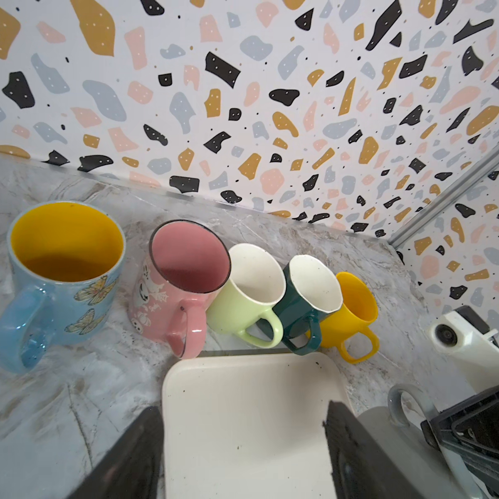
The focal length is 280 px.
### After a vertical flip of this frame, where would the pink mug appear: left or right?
left

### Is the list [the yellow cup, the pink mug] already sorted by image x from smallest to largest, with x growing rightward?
no

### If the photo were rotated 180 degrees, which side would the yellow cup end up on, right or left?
left

